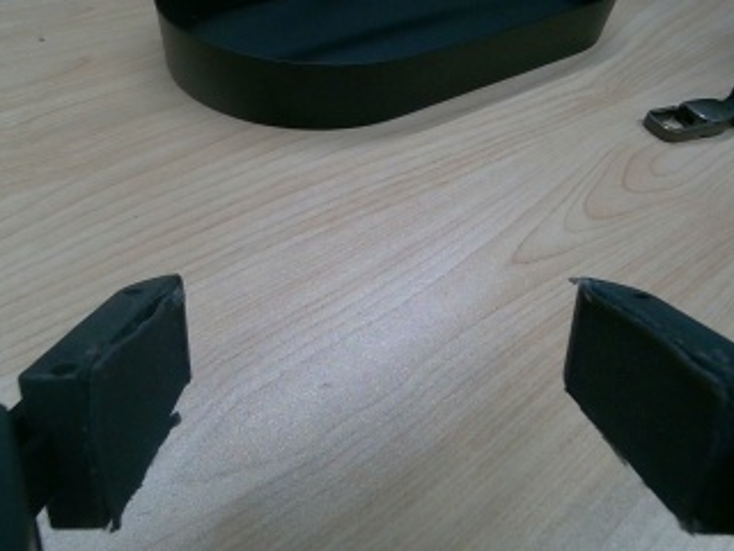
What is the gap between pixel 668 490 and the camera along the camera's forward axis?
7.6 cm

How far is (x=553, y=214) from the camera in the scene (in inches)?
8.29

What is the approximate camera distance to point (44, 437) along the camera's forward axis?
59 millimetres

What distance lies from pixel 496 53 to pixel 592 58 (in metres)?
0.09

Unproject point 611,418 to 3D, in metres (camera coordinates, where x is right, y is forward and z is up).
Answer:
(0.042, 0.088, -0.025)

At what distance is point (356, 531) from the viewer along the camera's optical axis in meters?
0.12

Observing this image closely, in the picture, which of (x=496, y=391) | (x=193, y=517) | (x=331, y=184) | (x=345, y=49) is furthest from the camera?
(x=345, y=49)

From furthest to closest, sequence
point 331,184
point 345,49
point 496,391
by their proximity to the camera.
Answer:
point 345,49, point 331,184, point 496,391

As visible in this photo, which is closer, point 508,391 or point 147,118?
point 508,391

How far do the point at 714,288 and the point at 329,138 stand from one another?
0.16m

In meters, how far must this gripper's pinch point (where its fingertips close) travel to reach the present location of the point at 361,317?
0.05

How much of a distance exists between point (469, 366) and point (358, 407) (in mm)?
38

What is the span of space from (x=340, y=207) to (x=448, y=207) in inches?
1.74

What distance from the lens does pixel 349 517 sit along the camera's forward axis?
122mm

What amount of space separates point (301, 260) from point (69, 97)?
0.495 ft

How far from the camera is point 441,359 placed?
0.513 ft

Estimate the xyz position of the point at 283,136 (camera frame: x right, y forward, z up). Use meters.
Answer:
(-0.038, 0.225, 0.063)

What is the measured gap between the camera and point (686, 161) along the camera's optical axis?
249mm

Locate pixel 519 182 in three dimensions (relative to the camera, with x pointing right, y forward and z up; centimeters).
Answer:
(6.6, 22.2, 4.1)

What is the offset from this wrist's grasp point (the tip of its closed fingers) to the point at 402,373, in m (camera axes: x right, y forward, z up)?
(0.009, 0.037, -0.022)

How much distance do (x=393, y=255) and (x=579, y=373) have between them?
0.10 meters

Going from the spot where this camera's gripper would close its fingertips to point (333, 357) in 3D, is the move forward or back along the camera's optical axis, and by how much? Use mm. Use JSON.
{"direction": "forward", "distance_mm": 38}

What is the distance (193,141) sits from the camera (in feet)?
0.71

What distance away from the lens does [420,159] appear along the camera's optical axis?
0.739ft

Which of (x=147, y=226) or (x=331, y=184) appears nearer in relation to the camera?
(x=147, y=226)

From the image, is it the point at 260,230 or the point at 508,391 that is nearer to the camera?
the point at 508,391

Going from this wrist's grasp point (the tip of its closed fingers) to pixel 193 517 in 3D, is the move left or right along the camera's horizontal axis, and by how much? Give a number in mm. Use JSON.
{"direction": "left", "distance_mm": 43}
